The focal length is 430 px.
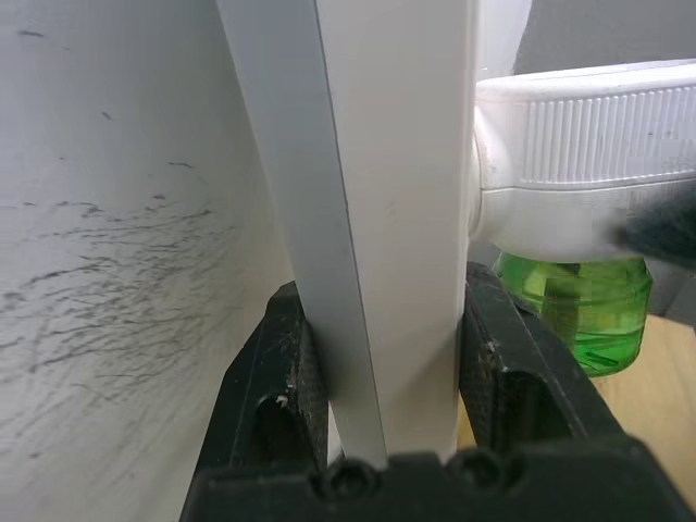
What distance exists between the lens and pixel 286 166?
0.204 feet

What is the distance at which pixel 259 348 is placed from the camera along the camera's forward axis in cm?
7.2

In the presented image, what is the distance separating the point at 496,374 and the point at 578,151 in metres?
0.049

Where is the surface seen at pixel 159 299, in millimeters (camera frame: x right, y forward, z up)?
(-46, 105, -9)

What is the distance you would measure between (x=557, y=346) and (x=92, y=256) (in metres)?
0.088

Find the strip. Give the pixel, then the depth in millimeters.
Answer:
(382, 218), 62 millimeters

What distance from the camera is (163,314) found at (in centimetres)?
10.7

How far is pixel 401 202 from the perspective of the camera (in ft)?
0.203

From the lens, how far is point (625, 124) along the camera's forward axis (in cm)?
8.0

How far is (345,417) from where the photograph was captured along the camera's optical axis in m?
0.092

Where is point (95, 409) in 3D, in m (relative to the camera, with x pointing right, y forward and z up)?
(-0.058, 0.098, -0.034)

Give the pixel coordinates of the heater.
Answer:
[587, 143]

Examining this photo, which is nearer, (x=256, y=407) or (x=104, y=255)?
(x=256, y=407)

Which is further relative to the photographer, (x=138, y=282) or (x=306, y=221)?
(x=138, y=282)

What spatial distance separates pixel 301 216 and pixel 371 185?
0.039 feet

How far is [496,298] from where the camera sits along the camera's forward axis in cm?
7.6

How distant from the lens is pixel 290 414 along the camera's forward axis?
0.209ft
